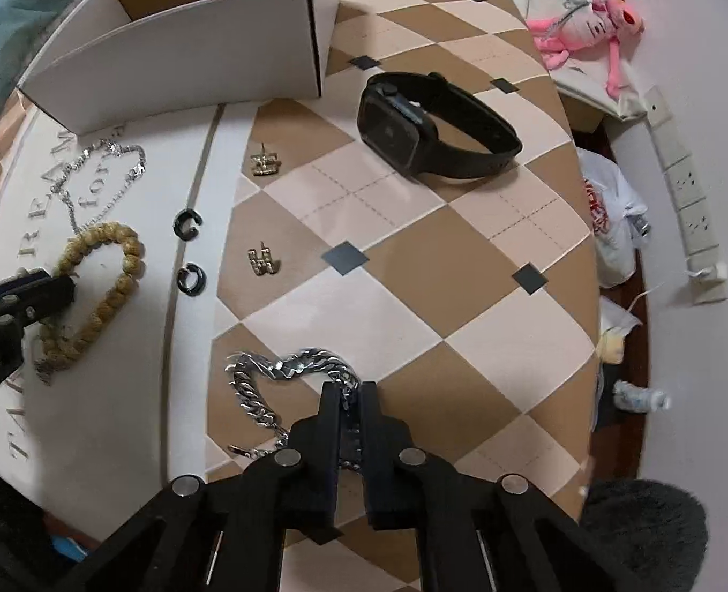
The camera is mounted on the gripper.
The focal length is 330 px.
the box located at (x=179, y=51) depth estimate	10.3 cm.
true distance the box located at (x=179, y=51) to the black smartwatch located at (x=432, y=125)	12.0 cm.
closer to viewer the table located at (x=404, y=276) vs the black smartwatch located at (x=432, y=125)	The black smartwatch.
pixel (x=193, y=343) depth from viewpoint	12.8 cm.
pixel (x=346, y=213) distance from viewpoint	14.0 cm.
